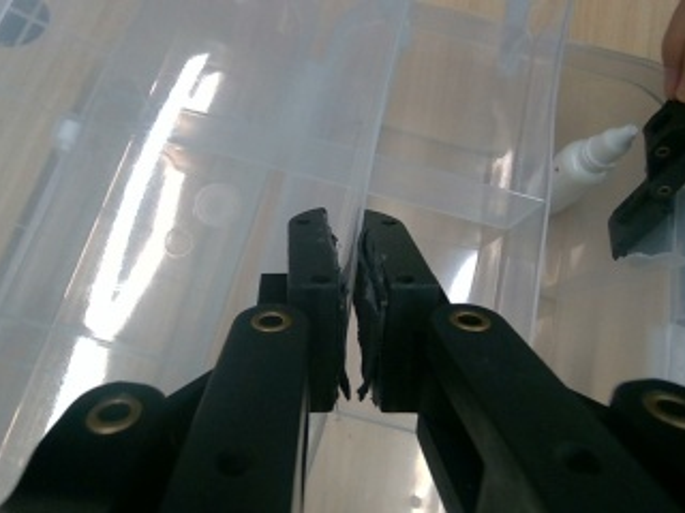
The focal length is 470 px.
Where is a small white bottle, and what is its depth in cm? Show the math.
Pixel: (589, 154)
Endpoints: (553, 187), (633, 126)
Span in pixels = √((633 - 553)² + (187 - 126)²) = 101 px
Real span ≈ 5.4 cm
Depth = focal length · real span / span in pixels = 470 · 5.4 / 101 = 25.1 cm
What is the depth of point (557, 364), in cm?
29.2
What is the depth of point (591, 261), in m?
0.31
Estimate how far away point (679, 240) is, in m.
0.21
